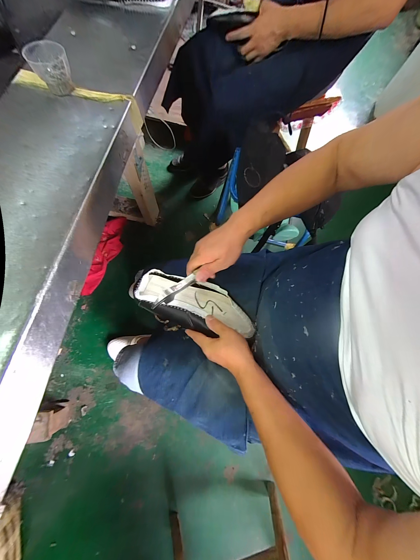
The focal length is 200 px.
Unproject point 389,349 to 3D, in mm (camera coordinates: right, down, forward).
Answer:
(154, 59, 171)

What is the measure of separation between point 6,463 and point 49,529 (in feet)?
2.996

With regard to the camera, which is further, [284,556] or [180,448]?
[180,448]

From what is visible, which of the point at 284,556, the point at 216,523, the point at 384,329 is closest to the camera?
the point at 384,329

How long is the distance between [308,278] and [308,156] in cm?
21.7

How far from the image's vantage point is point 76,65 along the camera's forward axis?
0.419 metres

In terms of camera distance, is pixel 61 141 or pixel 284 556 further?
pixel 284 556

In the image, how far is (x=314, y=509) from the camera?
22.2 centimetres

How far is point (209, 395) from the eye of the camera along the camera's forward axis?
380 mm

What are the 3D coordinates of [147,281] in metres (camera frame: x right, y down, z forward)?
(-0.129, 0.003, 0.407)

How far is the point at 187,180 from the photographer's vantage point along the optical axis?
1170mm

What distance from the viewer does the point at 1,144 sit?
1.093 ft

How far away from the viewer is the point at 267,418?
0.936 feet

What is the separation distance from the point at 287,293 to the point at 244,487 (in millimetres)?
965

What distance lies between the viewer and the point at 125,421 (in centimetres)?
83.2

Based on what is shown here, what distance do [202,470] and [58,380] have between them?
2.362 ft

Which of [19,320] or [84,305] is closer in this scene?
[19,320]

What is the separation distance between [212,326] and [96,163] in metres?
0.352

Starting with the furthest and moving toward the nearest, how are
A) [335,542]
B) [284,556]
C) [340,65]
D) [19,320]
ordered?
[340,65] > [284,556] > [19,320] > [335,542]

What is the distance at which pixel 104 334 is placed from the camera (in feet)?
3.029

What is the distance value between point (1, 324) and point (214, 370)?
1.102 feet

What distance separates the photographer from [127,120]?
1.223 feet

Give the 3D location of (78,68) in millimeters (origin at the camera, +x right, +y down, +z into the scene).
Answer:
(-278, -447, 421)
